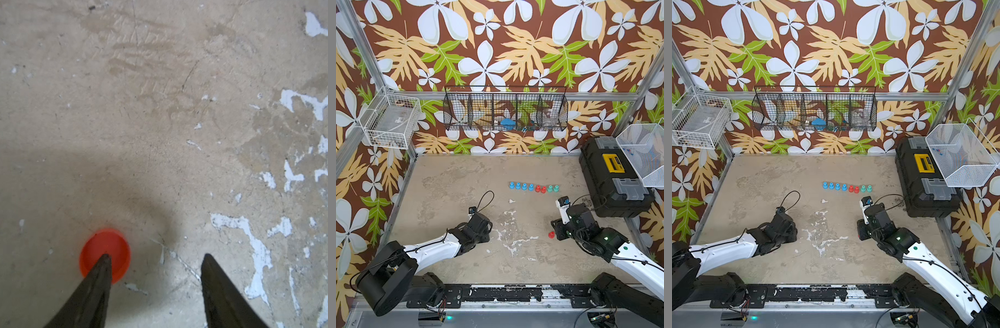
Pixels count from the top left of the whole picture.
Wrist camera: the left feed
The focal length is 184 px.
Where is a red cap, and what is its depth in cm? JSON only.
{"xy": [105, 243], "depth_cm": 10.0}
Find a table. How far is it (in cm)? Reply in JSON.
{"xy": [40, 99], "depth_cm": 10.1}
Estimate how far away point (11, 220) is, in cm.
9.4
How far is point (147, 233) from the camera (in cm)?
11.1
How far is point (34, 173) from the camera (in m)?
0.098
